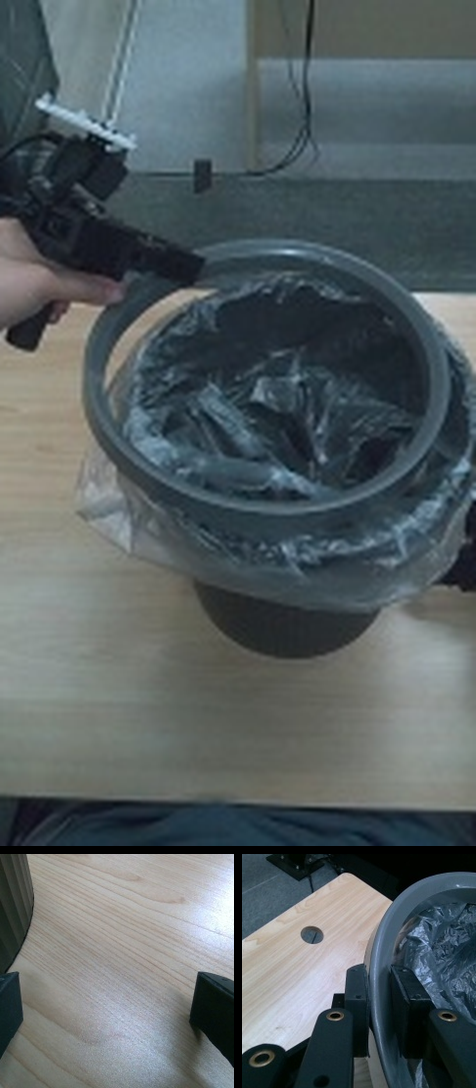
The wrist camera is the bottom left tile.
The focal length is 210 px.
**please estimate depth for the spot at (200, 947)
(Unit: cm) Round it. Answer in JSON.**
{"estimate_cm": 13}

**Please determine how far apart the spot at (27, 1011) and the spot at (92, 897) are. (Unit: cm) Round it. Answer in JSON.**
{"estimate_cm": 8}

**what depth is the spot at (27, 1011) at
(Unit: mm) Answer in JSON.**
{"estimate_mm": 98}

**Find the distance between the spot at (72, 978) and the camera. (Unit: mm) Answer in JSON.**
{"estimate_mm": 109}

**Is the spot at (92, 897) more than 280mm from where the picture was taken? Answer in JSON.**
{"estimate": false}

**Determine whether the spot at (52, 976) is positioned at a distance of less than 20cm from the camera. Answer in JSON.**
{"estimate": true}

